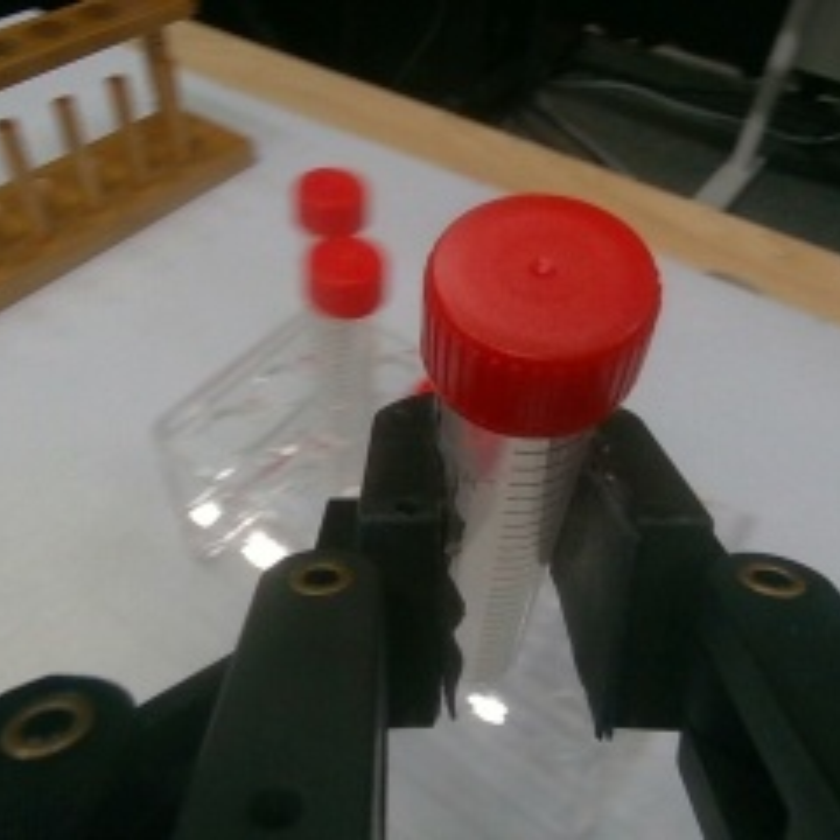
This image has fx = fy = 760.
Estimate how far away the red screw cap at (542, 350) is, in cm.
7.3
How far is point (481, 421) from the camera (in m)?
0.072
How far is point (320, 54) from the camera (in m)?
1.458
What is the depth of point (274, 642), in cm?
6.4
